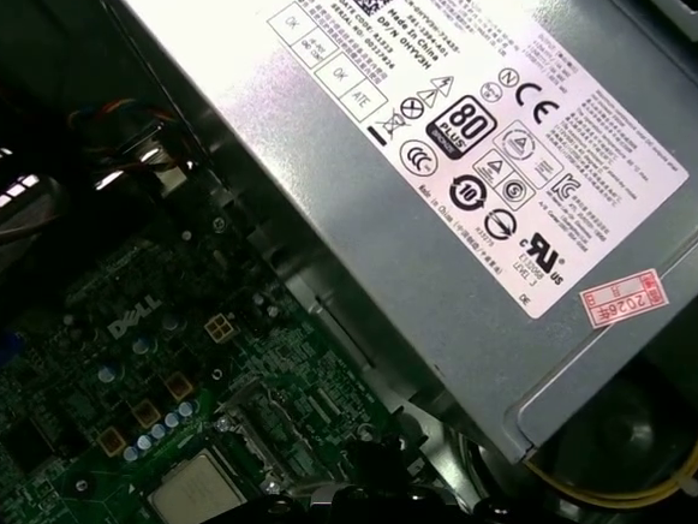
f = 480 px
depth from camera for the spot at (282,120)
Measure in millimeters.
Around 91 millimeters.
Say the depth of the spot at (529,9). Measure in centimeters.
Around 9.7 centimeters.
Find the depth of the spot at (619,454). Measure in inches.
Around 8.9 inches.
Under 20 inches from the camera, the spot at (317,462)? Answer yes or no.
Yes.
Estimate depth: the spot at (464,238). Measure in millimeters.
Around 87 millimeters.
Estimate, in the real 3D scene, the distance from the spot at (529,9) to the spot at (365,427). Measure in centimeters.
Around 17.6 centimeters.
